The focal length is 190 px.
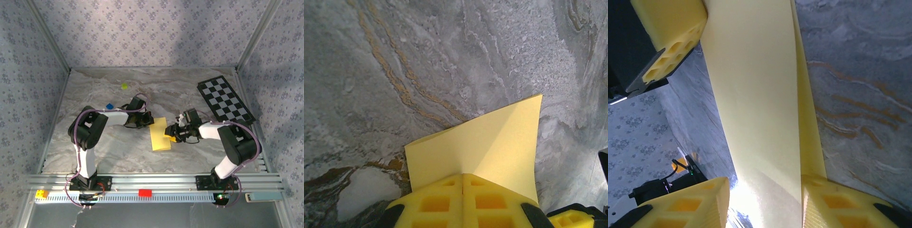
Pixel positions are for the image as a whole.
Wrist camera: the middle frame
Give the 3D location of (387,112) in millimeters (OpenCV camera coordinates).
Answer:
(-24, -1, 63)

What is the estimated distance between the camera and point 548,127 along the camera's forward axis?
14.6 cm

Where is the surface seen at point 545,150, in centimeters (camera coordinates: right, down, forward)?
(7.2, 3.0, 15.3)

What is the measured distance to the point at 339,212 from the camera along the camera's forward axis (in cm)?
6.0

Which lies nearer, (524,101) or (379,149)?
(379,149)

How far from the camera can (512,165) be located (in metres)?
0.124

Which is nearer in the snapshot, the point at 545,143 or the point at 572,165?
the point at 545,143

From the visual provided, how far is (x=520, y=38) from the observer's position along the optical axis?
0.099m

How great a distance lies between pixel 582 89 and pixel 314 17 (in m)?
0.200

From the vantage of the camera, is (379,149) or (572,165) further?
(572,165)

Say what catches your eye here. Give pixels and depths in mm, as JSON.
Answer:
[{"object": "paper", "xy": [494, 148], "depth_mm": 106}]

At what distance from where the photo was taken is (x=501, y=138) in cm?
10.8

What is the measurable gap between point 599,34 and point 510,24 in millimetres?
132

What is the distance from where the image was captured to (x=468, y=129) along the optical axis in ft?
0.292

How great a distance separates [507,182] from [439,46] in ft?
0.322

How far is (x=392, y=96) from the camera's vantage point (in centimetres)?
6.3

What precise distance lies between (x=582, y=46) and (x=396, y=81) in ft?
0.517

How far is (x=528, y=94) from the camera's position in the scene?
11.6 centimetres
